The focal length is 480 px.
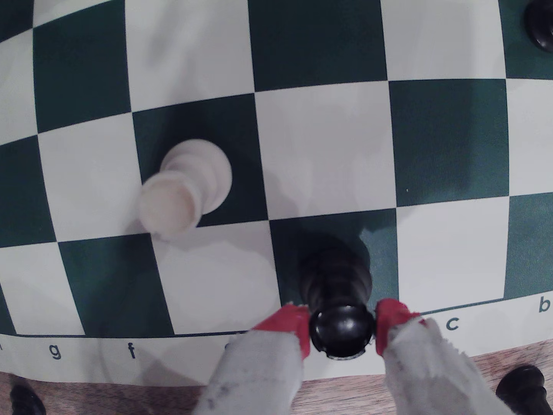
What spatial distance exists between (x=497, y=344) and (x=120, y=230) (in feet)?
0.447

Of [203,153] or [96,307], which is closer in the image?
[203,153]

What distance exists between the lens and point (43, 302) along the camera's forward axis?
0.152 metres

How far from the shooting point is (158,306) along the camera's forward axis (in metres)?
0.150

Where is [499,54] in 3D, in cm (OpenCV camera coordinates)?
(6.8, -4.9, 12.7)

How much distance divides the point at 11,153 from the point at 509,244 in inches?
6.91

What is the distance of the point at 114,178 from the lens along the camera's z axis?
0.460 feet

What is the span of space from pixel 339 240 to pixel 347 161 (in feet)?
0.079

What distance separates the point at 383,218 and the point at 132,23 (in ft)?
0.327

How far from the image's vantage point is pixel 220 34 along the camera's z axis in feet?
0.425

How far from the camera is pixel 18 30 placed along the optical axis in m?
0.129

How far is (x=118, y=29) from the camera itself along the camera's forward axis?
129 mm

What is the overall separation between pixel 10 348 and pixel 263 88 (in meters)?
0.149

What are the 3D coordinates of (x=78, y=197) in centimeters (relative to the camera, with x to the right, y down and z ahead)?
(-6.6, -0.4, 14.2)

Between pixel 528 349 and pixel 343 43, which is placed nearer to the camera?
pixel 343 43

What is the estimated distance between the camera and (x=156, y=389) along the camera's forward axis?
0.519 ft

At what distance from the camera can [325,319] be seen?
0.369ft

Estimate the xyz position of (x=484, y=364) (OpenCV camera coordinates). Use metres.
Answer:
(0.075, 0.058, 0.152)

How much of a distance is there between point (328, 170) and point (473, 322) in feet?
0.239

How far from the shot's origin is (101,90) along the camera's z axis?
0.440ft
